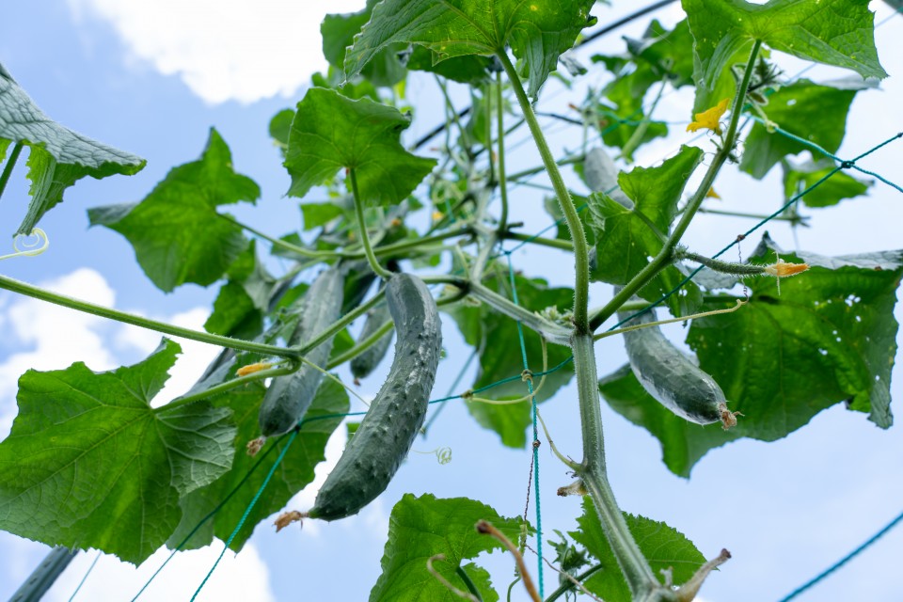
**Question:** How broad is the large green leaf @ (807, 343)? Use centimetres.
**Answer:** 18.4 cm, roughly.

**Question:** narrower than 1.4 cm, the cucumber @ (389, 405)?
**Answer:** No

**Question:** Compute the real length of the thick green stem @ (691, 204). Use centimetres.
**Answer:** I make the thick green stem @ (691, 204) about 21.1 cm.

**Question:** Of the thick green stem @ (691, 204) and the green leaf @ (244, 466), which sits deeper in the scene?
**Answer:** The green leaf sits farther back.

